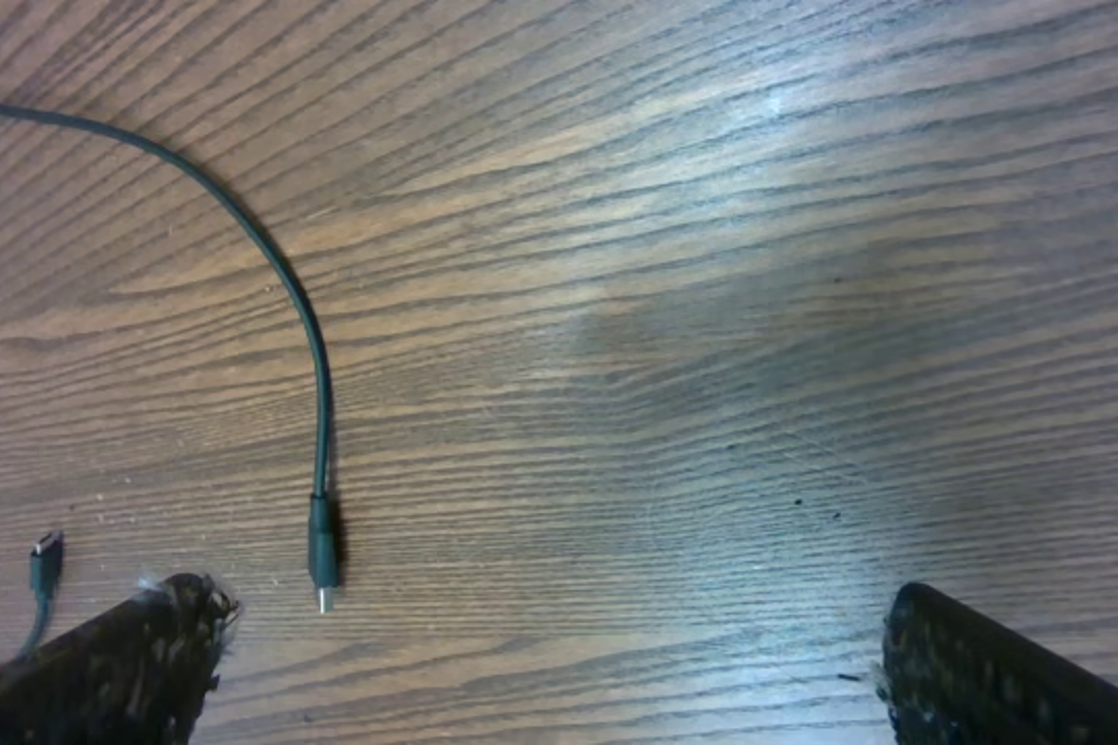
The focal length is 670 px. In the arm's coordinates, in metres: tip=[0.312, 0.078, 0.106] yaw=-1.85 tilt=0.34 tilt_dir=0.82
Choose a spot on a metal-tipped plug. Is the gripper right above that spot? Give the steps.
Metal-tipped plug: at (324, 570)
Where the gripper would land: (682, 386)
Offset right in the picture: about -0.133 m
Offset up in the picture: about -0.086 m
Picture right, in the arm's axes = (cos(yaw), sin(yaw)) = (cos(-1.85), sin(-1.85)) = (-0.276, -0.961)
Picture up, in the arm's axes = (-sin(yaw), cos(yaw)) = (0.961, -0.276)
Move = offset right * picture right + offset up * picture up = -0.133 * (-0.276, -0.961) + (-0.086) * (0.961, -0.276) = (-0.046, 0.152) m
Goal = tip + move = (0.312, 0.078) + (-0.046, 0.152) = (0.266, 0.230) m
Length of the move = sqrt((-0.046)^2 + 0.152^2) = 0.159 m
Lined up (within 0.02 m)? 0.159 >= 0.02, so no
